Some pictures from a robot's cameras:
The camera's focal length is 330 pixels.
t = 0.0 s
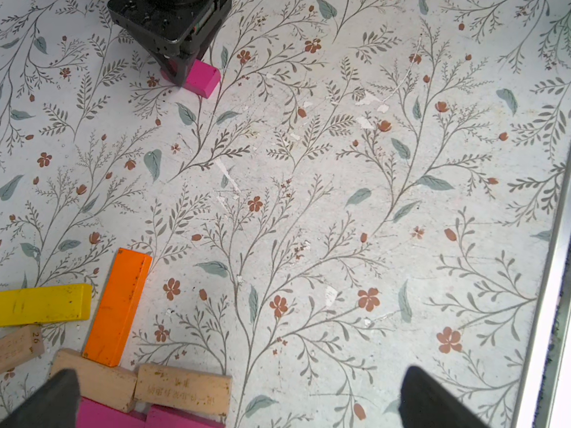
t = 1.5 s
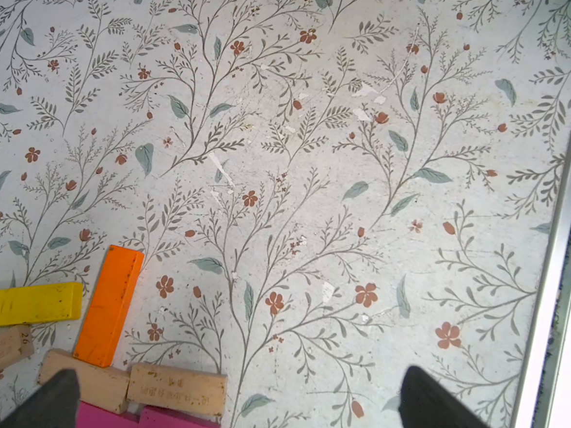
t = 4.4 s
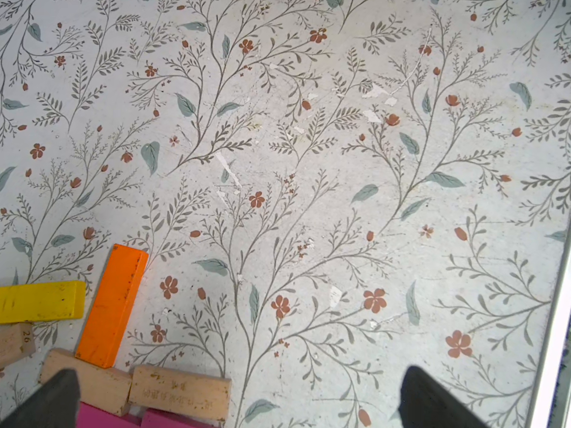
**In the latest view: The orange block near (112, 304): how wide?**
3cm

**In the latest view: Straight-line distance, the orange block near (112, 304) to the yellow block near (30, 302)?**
7cm

